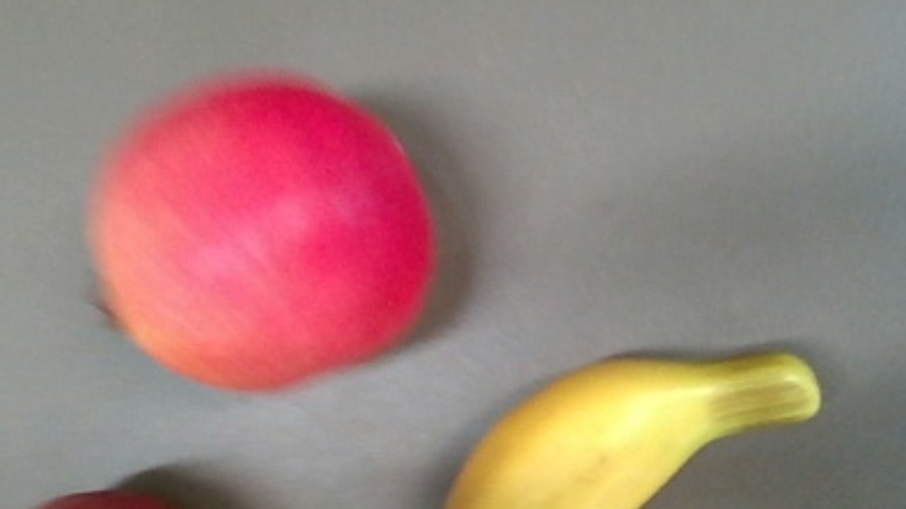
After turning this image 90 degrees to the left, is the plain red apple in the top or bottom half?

bottom

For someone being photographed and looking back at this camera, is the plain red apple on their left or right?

right

